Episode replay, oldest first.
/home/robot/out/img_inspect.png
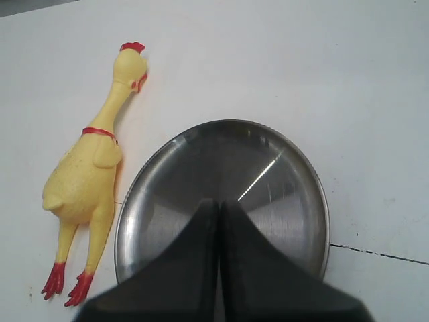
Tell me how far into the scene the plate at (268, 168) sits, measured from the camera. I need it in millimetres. approximately 387mm
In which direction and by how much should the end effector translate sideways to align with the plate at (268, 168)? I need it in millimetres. right by 65mm
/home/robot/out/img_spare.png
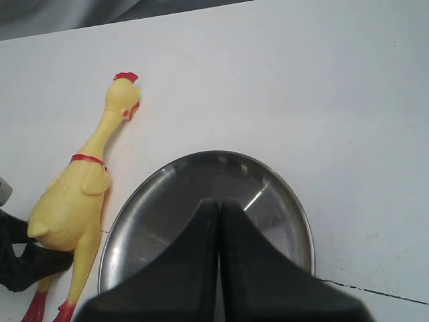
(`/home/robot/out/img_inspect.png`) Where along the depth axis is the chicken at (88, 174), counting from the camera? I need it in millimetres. approximately 437mm
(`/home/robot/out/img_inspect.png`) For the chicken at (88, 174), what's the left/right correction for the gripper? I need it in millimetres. left by 164mm
